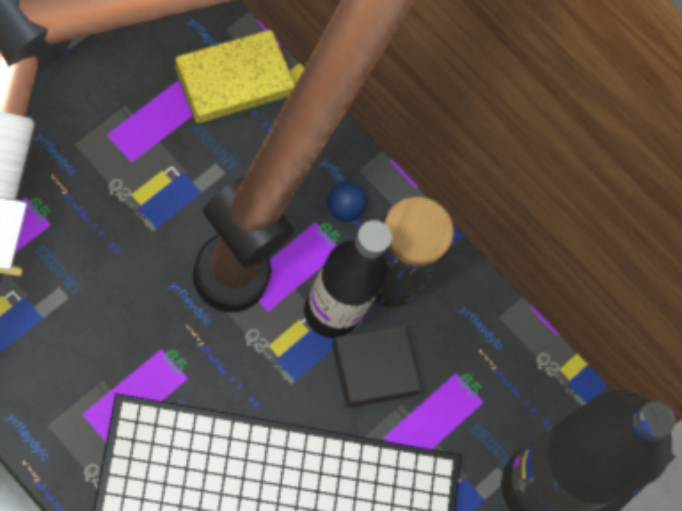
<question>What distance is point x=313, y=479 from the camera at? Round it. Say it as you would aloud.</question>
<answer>one hundred forty-seven centimetres</answer>
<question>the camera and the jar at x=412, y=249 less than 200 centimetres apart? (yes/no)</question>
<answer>yes</answer>
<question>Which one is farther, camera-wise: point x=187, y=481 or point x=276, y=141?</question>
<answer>point x=187, y=481</answer>
